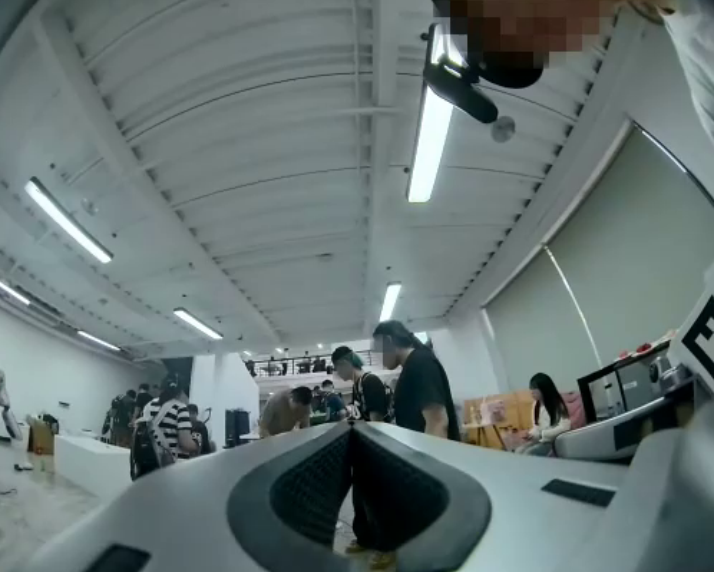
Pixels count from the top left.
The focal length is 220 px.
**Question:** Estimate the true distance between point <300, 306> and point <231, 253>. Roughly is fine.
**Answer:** 1.5 meters

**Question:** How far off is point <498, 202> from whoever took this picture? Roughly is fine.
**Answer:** 2.2 meters

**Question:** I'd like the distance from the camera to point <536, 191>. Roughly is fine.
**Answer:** 2.1 meters

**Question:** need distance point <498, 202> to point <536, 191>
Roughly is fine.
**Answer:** 0.5 meters

